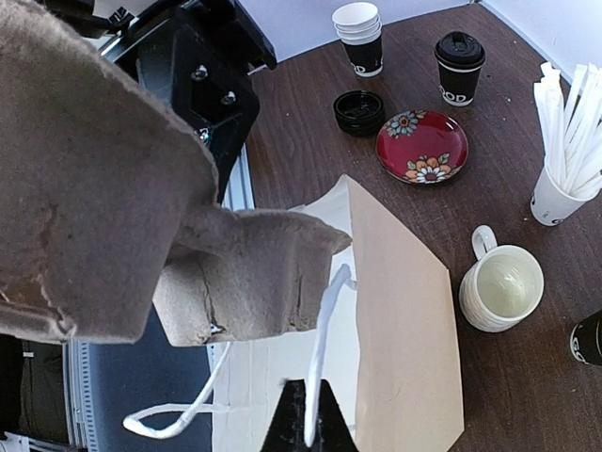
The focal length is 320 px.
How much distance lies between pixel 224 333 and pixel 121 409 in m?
0.567

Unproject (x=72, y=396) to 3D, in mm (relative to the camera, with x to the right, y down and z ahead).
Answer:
(-529, 394, 517)

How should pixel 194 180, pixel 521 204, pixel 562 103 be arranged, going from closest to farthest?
1. pixel 194 180
2. pixel 562 103
3. pixel 521 204

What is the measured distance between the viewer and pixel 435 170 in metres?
0.479

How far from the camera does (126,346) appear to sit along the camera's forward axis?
528mm

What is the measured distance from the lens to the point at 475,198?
0.447 meters

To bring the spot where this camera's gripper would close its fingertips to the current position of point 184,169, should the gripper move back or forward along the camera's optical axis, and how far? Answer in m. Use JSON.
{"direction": "back", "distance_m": 0.019}

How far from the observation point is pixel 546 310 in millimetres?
348

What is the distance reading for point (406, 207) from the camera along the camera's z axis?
478 mm

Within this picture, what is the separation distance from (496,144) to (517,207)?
0.122m

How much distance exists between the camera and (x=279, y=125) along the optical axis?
0.632 meters

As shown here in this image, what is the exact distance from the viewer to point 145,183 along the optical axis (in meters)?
0.066

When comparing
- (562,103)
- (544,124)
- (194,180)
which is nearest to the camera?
(194,180)

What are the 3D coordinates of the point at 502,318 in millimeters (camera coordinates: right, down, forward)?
(219, 106, 298)

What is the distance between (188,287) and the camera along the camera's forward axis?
122mm

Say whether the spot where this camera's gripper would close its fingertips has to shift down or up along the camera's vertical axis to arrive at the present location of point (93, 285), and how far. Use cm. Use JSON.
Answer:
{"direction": "up", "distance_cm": 4.1}

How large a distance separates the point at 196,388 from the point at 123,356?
7.49 inches

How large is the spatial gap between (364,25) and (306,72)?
214 mm

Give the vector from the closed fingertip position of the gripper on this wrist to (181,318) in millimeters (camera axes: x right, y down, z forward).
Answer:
(-56, -13, 35)

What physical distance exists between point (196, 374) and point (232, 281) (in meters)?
0.442

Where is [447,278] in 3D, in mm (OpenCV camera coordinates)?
(184, 71, 384)

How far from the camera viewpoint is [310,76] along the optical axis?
0.671 m

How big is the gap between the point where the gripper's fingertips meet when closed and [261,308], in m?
0.041

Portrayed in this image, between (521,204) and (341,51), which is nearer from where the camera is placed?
(521,204)

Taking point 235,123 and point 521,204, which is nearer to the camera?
point 235,123

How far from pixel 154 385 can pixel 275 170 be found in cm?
45.4

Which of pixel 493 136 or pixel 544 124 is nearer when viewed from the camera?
pixel 544 124
